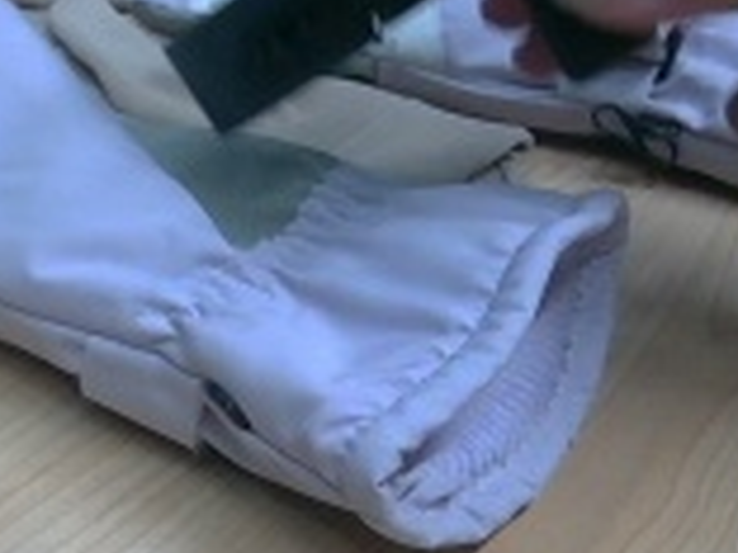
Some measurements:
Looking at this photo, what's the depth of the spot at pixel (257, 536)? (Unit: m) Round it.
0.18 m
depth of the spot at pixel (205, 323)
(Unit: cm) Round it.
18 cm
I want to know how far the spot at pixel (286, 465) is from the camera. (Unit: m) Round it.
0.18 m
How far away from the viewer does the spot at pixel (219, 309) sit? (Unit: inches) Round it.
7 in
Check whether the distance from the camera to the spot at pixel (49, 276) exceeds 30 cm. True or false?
false
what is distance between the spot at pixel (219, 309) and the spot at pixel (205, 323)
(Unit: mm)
5 mm
